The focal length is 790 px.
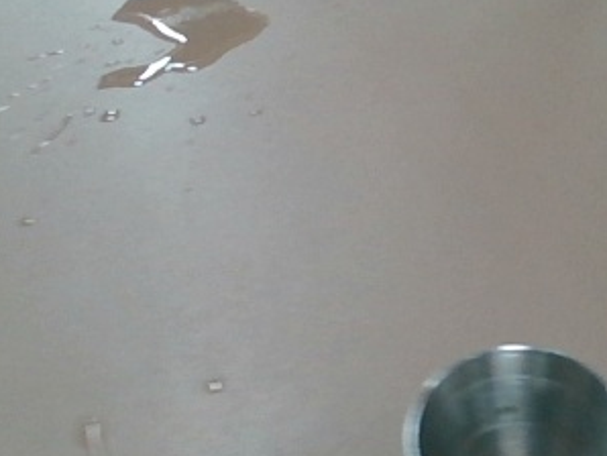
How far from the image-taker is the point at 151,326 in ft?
1.233

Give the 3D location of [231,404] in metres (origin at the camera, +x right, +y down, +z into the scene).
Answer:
(-0.030, 0.074, 0.334)

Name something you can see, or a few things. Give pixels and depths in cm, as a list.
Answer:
- shiny cup [522, 442]: 19.2 cm

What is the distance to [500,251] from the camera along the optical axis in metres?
0.365

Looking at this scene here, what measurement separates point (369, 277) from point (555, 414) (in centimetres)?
18.8

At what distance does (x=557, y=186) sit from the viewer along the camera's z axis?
389mm

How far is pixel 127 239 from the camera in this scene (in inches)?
16.73

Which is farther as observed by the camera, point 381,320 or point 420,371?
point 381,320

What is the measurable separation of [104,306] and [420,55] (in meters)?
0.250

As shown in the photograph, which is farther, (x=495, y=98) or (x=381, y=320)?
(x=495, y=98)

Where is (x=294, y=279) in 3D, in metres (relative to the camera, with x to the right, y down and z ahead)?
(-0.004, 0.025, 0.378)

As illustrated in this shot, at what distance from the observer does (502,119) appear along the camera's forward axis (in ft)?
1.428

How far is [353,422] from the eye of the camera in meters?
0.315

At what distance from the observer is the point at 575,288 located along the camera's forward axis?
0.341 m

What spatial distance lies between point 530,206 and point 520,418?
0.208 meters

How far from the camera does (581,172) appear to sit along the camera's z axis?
39.2cm

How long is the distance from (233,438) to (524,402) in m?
0.162

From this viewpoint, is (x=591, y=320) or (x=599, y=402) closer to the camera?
(x=599, y=402)
